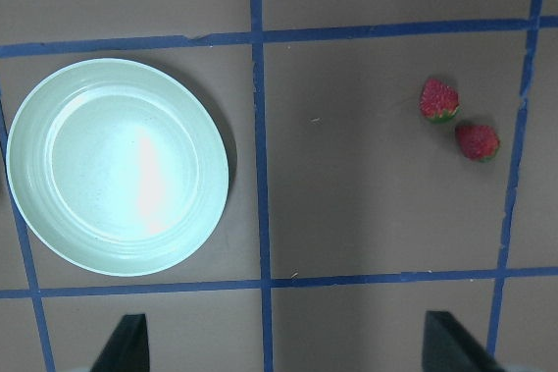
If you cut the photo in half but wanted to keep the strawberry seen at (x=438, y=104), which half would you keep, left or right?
right
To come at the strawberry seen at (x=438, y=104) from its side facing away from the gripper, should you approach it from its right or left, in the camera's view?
right
